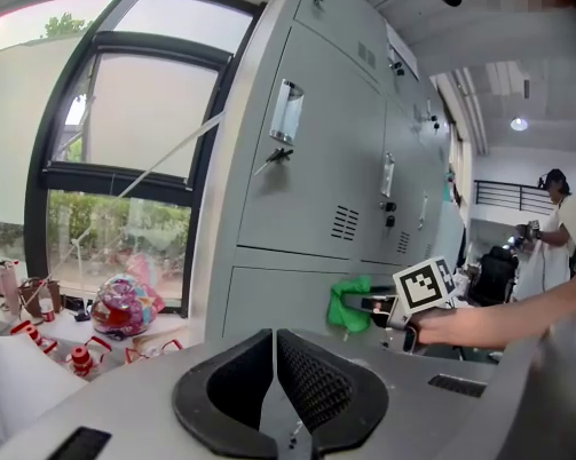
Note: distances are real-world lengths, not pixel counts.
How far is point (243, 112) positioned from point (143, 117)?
88.2cm

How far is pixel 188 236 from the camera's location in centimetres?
75.9

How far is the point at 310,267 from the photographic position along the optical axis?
1.002 feet

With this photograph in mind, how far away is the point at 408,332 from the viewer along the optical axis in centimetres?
23.4

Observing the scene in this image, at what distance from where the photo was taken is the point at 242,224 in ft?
0.76

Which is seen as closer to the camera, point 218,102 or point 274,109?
point 274,109

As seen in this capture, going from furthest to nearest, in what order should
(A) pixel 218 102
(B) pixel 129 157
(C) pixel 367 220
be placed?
(A) pixel 218 102 > (B) pixel 129 157 > (C) pixel 367 220

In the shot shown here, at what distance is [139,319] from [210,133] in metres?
0.92

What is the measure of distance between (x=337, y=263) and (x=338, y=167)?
18.4 cm

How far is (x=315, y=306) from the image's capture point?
32.8 centimetres

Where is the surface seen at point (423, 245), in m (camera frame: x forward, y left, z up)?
(0.594, -0.529, -0.051)

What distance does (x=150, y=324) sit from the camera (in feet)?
2.01

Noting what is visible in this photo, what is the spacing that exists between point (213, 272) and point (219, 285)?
2.2cm

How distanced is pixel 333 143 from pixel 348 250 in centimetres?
20.9

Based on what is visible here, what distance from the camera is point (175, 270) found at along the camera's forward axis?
2.675 feet

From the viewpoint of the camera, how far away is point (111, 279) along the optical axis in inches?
19.41

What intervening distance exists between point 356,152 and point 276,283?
294 millimetres

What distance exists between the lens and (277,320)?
28.6 centimetres

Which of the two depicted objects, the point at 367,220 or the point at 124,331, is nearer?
the point at 367,220

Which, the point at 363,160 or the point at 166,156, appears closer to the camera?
the point at 363,160

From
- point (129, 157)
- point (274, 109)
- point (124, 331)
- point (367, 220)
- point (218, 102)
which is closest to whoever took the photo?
point (274, 109)

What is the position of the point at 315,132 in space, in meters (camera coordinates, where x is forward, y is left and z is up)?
(0.272, -0.048, 0.164)

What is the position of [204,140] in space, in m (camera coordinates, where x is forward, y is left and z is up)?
(0.740, 0.396, 0.449)
